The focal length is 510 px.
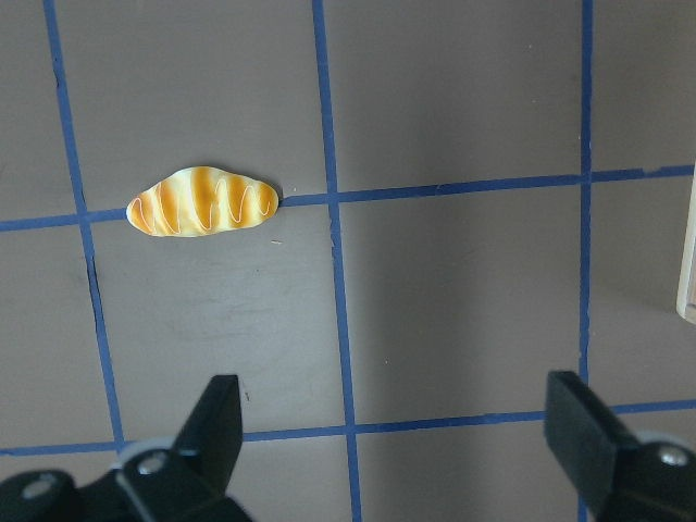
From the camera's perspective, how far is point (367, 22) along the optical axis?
45.4 cm

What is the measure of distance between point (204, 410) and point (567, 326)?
45.9 cm

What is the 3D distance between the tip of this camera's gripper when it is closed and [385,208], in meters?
0.338

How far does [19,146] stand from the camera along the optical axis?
1.553 feet

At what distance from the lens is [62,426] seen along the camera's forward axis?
0.526 m

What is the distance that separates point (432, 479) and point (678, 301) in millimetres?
306

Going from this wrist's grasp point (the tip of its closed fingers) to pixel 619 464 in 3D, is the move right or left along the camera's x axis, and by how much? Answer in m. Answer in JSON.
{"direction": "right", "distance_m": 0.044}

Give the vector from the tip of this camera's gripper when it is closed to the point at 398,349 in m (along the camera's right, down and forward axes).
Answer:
(0.030, 0.052, 0.352)

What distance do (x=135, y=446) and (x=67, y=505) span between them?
0.498m

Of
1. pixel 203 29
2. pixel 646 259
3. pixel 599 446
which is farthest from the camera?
pixel 646 259

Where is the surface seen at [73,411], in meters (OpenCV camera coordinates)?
(-0.292, 0.157, 0.523)

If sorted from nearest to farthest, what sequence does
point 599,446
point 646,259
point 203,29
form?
1. point 599,446
2. point 203,29
3. point 646,259

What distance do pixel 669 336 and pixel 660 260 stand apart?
0.080m

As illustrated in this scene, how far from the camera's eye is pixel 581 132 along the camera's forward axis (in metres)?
0.472

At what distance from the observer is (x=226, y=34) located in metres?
0.456

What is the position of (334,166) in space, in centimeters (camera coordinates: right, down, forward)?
(-2.1, -8.7, 47.8)

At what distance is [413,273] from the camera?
49.7cm

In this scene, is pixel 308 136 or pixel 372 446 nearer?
pixel 308 136

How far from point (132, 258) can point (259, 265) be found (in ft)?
0.405

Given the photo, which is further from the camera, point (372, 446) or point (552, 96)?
point (372, 446)

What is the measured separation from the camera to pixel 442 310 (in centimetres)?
50.4

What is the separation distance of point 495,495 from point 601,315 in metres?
0.221

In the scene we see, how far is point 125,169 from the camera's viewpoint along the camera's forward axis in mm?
477

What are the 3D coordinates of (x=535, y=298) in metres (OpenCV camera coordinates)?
(0.176, 0.039, 0.501)

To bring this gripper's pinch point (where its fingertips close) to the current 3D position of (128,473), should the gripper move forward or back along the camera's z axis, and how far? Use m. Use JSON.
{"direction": "back", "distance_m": 0.064}

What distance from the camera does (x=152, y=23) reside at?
1.489 feet

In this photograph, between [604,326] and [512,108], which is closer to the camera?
[512,108]
